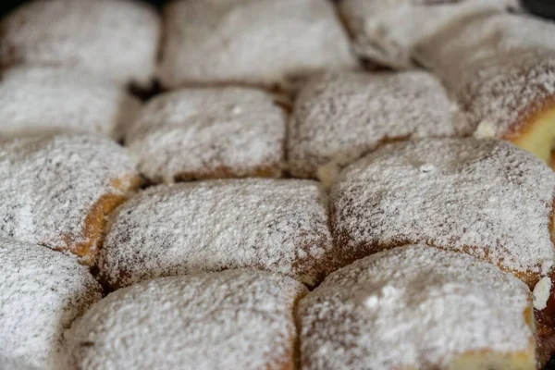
Question: I want to know how far the surface at (286, 121) is from the camera.
Answer: 28.2cm

Question: Which is the closer of the two, the surface at (330, 94) or the sweet bun located at (221, 230)?
Answer: the sweet bun located at (221, 230)

Question: Out of the surface at (450, 178) and the surface at (167, 155), which one is the farther away?
Answer: the surface at (167, 155)

